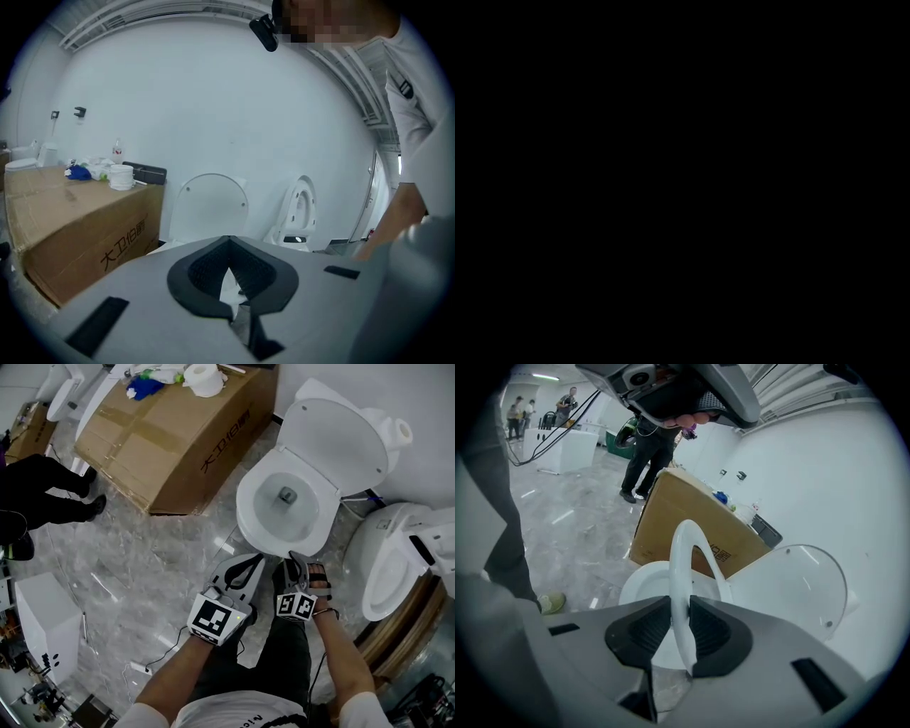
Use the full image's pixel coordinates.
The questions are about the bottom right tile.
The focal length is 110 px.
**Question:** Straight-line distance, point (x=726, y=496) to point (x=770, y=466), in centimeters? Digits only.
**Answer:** 94.3

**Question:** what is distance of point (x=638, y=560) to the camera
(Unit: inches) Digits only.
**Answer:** 28.2

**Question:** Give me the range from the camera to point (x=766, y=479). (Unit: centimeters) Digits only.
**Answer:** 90.7

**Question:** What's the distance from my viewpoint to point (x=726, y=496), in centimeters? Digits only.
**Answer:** 72.5

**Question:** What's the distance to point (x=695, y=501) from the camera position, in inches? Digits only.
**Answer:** 17.8

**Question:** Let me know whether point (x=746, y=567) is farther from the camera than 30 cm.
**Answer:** yep

